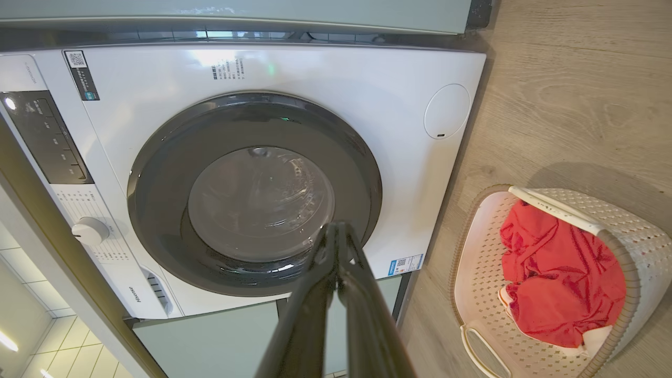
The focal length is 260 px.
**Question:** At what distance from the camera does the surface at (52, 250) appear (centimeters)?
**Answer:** Its depth is about 45.2 cm.

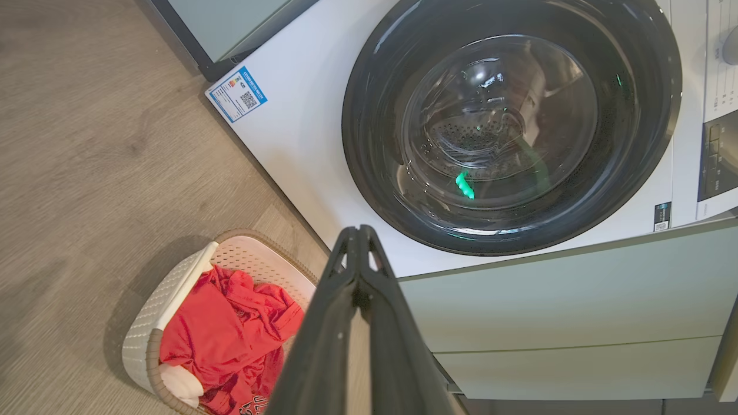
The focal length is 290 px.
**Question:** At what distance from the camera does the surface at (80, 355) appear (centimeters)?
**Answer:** Its depth is about 33.3 cm.

